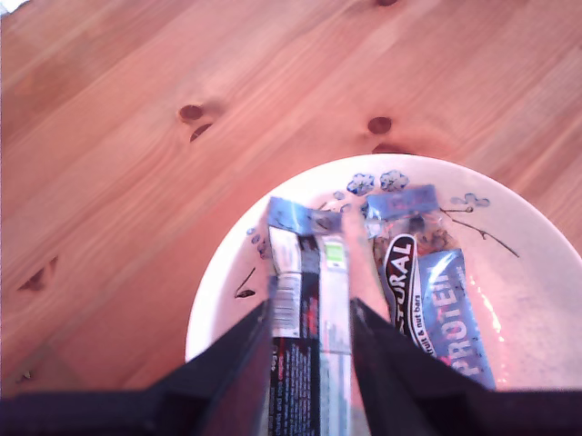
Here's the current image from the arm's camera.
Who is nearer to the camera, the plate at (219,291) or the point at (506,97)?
the plate at (219,291)
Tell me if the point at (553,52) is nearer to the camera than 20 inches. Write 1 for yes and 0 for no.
1
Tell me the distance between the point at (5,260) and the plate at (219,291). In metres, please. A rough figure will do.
around 0.15 metres
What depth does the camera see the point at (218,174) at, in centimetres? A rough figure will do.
around 27 centimetres
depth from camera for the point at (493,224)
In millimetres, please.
around 216 millimetres
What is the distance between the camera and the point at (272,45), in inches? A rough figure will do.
around 12 inches
